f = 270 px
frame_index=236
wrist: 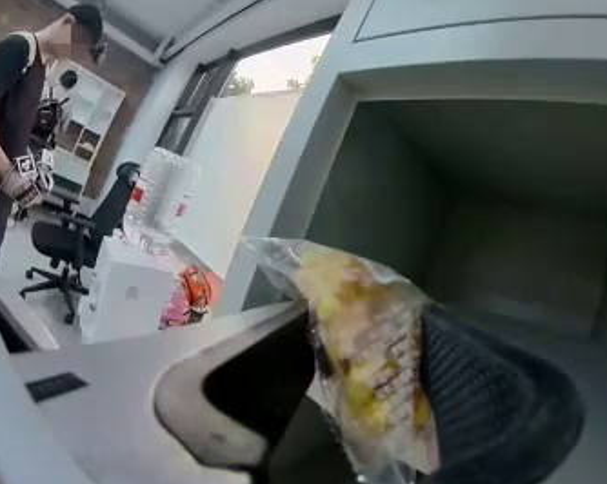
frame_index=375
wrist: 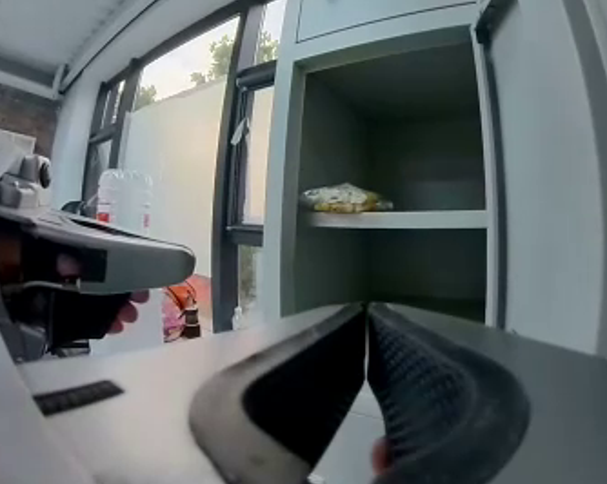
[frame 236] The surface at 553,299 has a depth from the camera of 33 centimetres.
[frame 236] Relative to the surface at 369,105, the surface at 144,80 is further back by 313 centimetres.
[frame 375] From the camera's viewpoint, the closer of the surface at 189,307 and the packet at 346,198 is the packet at 346,198.
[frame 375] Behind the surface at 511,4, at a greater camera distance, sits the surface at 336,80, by 28 centimetres.
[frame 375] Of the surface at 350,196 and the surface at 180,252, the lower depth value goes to the surface at 180,252.
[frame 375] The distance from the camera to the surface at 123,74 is 249 centimetres.
